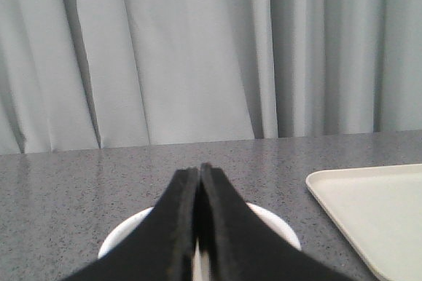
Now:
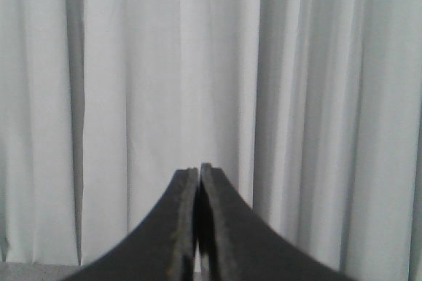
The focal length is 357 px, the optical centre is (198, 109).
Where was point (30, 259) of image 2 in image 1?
[48, 147]
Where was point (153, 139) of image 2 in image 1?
[155, 6]
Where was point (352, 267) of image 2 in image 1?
[386, 120]
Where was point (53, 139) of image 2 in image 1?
[45, 16]
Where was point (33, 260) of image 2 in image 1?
[52, 148]
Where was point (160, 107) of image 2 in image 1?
out of view
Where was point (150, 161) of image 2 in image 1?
[156, 32]
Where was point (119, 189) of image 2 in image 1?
[127, 64]
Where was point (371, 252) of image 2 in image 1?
[407, 100]
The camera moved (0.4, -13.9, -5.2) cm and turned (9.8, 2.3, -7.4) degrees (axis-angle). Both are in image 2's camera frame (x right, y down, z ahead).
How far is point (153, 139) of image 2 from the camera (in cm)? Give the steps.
In image 1: (155, 6)
Lens distortion: small
Corrected for the turn = (155, 6) rotated by (-9.8, -2.3, 7.4) degrees = (152, 64)
Shift in y = 64 − 139 = -75 px
Pixels from centre = 64 − 109 = -45 px
Depth = (focal length × move down − pixels from centre × move ahead) / shift = (357 × (-13.9) − (-45) × (-5.2)) / (-75) = (-4962.3 − 234) / (-75) = -5196.3 / (-75) = 69.3 cm
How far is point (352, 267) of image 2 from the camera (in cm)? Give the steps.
In image 1: (386, 120)
Lens distortion: small
Corrected for the turn = (386, 120) rotated by (-9.8, -2.3, 7.4) degrees = (366, 205)
Shift in y = 205 − 267 = -62 px
Pixels from centre = 205 − 109 = 96 px
Depth = (focal length × move down − pixels from centre × move ahead) / shift = (357 × (-13.9) − 96 × (-5.2)) / (-62) = (-4962.3 − (-499.2)) / (-62) = -4463.1 / (-62) = 72.0 cm
